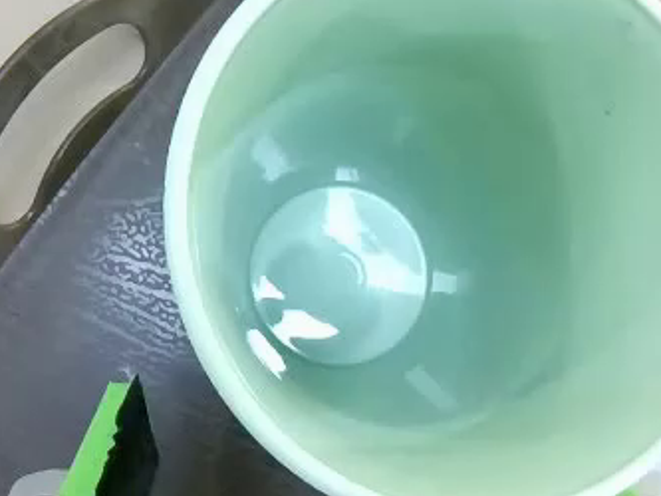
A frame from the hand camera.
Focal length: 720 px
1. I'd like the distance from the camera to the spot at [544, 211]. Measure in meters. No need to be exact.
0.14 m.
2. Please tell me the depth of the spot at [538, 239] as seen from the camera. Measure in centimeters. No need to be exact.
14 cm.
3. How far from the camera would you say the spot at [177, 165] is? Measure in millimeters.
85 mm.
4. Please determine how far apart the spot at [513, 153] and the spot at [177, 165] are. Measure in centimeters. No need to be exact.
8 cm.
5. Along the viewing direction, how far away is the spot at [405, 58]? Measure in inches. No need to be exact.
5 in.
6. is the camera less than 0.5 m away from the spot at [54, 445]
Yes.
